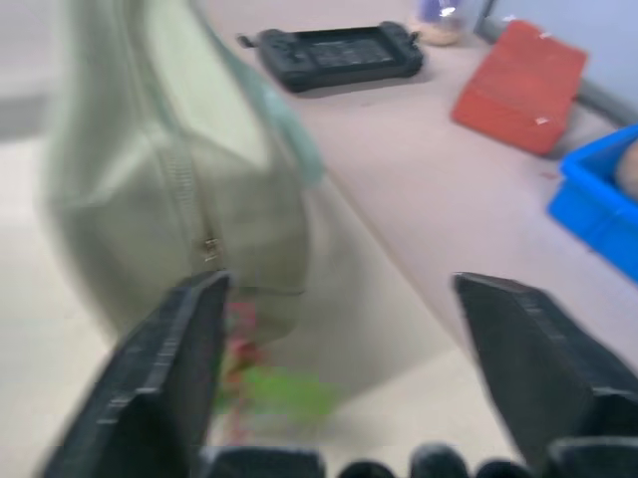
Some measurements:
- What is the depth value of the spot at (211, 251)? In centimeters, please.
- Looks like 14.4 centimeters.
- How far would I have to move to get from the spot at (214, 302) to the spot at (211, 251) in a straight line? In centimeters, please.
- I'd say 6.0 centimeters.
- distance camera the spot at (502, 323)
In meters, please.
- Close to 0.082 meters.
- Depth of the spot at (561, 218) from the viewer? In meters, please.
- Its depth is about 0.352 meters.
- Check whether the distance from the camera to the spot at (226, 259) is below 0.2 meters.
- yes
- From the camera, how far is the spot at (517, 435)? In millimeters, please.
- It's roughly 75 millimeters from the lens.
